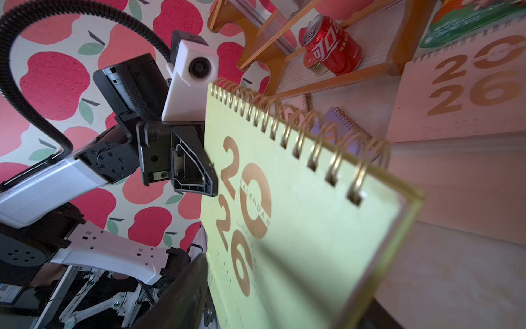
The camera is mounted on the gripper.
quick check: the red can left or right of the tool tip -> Confirmed: right.
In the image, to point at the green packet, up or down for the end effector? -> Up, in the image.
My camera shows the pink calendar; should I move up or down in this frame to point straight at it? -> Camera frame says up.
